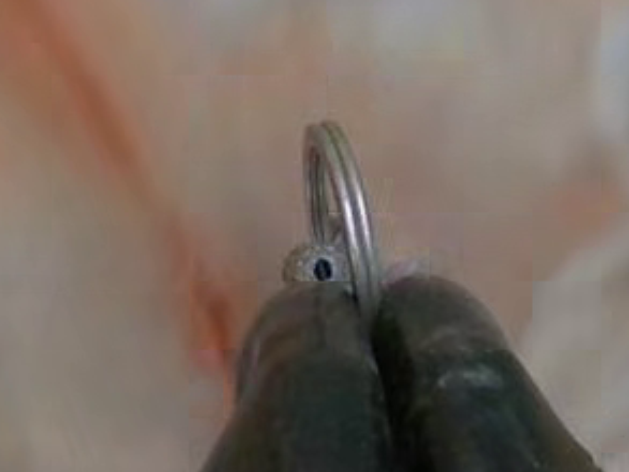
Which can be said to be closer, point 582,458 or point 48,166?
point 582,458

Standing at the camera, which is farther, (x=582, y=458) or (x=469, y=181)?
(x=469, y=181)

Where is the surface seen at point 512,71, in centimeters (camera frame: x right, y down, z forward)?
(3.7, -3.1, 16.6)

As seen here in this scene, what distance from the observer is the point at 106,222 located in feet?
0.57

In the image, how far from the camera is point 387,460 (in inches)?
2.55

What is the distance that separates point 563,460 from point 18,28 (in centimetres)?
12.1

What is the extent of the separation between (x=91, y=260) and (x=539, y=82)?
9.7 cm

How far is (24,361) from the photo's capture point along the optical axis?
7.72 inches

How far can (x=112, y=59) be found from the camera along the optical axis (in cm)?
15.4

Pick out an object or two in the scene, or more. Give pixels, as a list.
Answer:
- silver key ring (340, 198)

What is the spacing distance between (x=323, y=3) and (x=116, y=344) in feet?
0.30

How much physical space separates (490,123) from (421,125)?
0.01m

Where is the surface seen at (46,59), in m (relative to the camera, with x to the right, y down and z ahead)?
(-0.047, -0.030, 0.153)

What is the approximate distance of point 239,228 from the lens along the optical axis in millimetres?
180

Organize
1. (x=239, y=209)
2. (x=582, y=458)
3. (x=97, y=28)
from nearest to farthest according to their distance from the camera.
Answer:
(x=582, y=458) < (x=97, y=28) < (x=239, y=209)

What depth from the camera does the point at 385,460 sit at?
64mm

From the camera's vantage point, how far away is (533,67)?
0.17 metres

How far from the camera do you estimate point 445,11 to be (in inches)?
6.15
